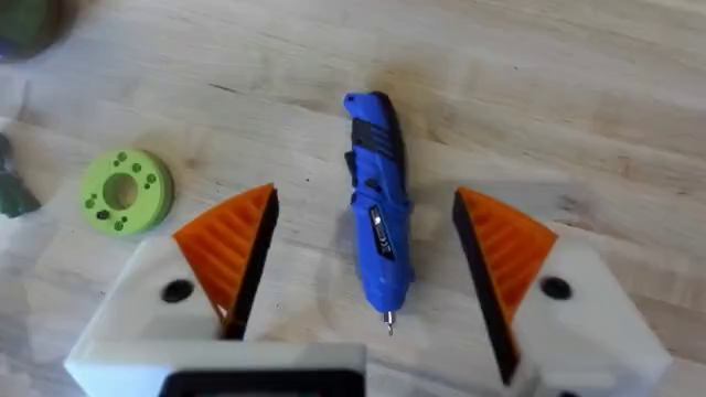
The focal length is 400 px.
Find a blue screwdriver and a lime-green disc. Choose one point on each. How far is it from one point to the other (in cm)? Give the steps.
Blue screwdriver: at (381, 204), depth ≈ 36.0 cm
Lime-green disc: at (126, 183), depth ≈ 42.0 cm
Offset in the image plane ≈ 26.2 cm
Depth offset = 42.0 - 36.0 = 6.0 cm
Total distance = sqrt(offset in the image plane^2 + depth offset^2) = sqrt(26.2^2 + 6.0^2) = 26.9 cm
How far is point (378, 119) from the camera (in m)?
0.37
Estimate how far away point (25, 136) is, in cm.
43.5
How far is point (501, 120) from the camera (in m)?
0.40
